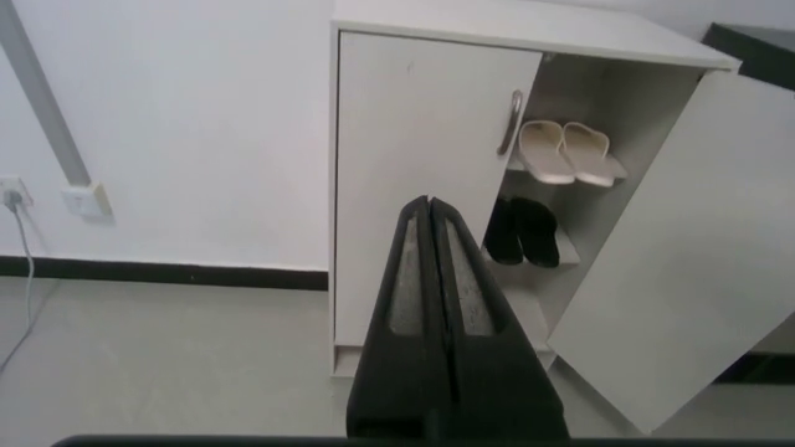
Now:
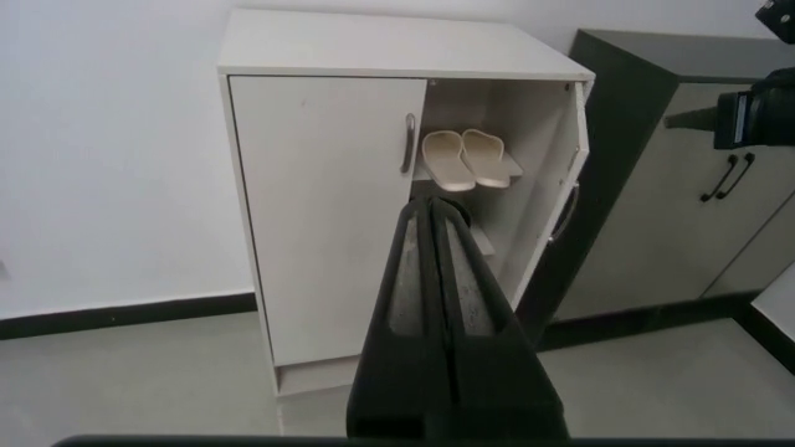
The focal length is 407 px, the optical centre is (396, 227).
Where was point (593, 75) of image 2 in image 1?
[738, 62]
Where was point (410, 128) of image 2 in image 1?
[515, 108]
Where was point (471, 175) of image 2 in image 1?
[570, 170]
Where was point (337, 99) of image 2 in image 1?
[444, 67]
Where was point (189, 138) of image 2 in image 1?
[285, 108]
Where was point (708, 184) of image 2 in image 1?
out of view
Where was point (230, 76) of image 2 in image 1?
[341, 31]
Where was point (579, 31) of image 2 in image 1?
[713, 26]
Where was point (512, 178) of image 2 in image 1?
[616, 179]
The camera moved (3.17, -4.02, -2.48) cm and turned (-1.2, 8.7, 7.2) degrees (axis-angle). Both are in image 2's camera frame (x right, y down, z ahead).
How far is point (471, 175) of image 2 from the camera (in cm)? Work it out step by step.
Same point in image 1: (570, 170)
Lens distortion: small
Without the rotation = (570, 170) rotated by (1.2, -8.7, -7.2) degrees = (493, 148)
Parallax in y = 148 - 175 = -27 px
Pixels from centre = 148 - 227 = -79 px
Depth = (focal length * move down - pixels from centre * move ahead) / parallax = (407 * (-4.02) - (-79) * (-2.48)) / (-27) = (-1636.14 - 195.92) / (-27) = -1832.06 / (-27) = 67.9 cm
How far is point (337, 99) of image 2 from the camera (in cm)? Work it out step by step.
Same point in image 1: (444, 67)
Lens distortion: small
Without the rotation = (444, 67) rotated by (1.2, -8.7, -7.2) degrees = (361, 57)
Parallax in y = 57 - 99 = -42 px
Pixels from centre = 57 - 227 = -170 px
Depth = (focal length * move down - pixels from centre * move ahead) / parallax = (407 * (-4.02) - (-170) * (-2.48)) / (-42) = (-1636.14 - 421.6) / (-42) = -2057.74 / (-42) = 49.0 cm
